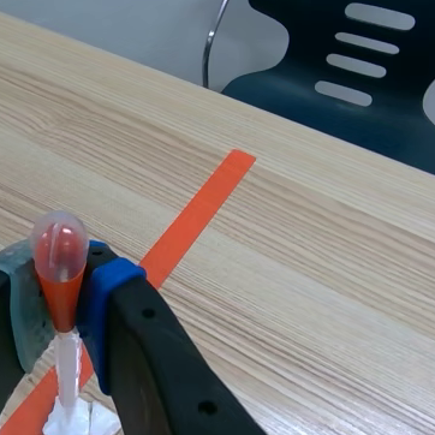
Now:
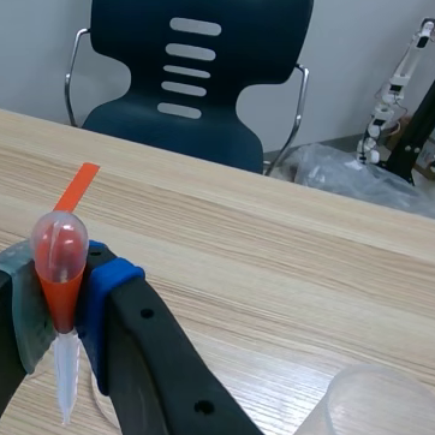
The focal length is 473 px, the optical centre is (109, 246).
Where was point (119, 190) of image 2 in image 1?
[283, 200]
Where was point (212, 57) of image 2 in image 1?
[408, 25]
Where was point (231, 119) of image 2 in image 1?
[414, 113]
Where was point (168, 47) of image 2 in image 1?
[349, 8]
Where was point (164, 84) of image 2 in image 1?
[330, 58]
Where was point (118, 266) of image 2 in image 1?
on the gripper
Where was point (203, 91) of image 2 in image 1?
[382, 72]
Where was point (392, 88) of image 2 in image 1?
out of view
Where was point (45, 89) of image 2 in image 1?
[178, 49]
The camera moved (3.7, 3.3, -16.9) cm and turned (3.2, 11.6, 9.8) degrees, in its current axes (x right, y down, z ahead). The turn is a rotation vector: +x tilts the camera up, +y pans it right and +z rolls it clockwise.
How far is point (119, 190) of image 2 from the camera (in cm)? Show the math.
In image 1: (283, 200)
Lens distortion: small
With the camera's turn undone = (283, 200) rotated by (-3.2, -11.6, -9.8) degrees = (173, 209)
Parallax in x = 173 - 119 = 54 px
Pixels from centre = 173 - 109 = 64 px
Depth = (focal length · move right - pixels from centre · move ahead) / parallax = (473 · 3.7 - 64 · (-16.9)) / 54 = (1750.1 - (-1081.6)) / 54 = 2831.7 / 54 = 52.4 cm
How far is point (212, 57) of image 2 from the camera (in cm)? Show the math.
In image 1: (408, 25)
Lens distortion: too large to triangulate
Depth ≈ 102.3 cm
